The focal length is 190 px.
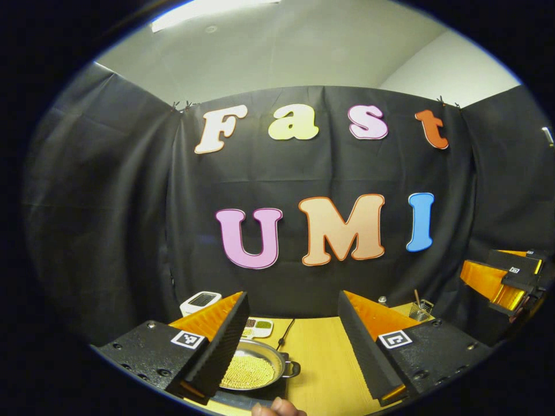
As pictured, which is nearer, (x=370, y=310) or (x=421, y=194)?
(x=370, y=310)

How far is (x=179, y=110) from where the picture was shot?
0.959 m

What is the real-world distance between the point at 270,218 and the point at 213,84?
69.68 inches

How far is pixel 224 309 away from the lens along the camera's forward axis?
0.345ft

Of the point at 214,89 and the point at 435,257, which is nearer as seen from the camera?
the point at 435,257

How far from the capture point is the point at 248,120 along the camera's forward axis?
839 mm

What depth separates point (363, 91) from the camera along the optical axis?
0.718 meters

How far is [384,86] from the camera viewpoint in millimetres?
1291

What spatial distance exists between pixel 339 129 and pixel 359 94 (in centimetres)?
30.8

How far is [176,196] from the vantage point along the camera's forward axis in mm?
858

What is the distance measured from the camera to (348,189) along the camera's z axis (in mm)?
713

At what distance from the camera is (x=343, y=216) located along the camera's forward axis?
714 millimetres

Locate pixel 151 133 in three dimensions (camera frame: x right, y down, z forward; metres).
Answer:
(-0.706, -0.460, 0.763)

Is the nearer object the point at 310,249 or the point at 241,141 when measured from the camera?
the point at 310,249

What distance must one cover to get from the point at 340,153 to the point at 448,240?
2.290 feet

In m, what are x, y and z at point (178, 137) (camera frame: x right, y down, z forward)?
(-0.611, -0.480, 0.932)

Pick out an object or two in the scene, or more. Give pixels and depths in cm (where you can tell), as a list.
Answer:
- desk (324,370)
- cooktop (248,399)
- divided tray (259,327): 63.3 cm

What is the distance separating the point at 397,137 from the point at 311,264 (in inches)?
30.28
